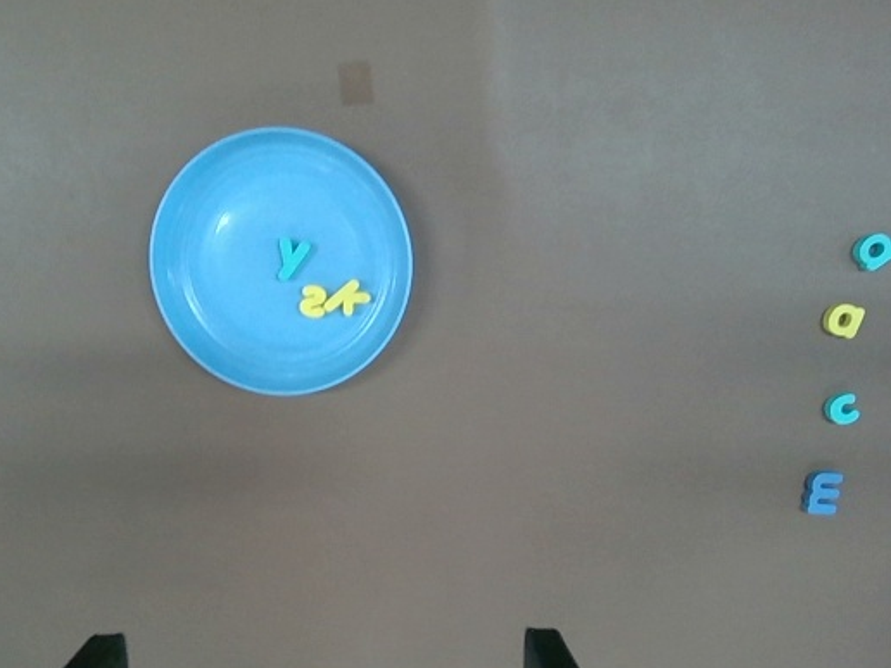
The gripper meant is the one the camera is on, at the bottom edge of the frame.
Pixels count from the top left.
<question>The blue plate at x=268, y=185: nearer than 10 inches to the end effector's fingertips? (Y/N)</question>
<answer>N</answer>
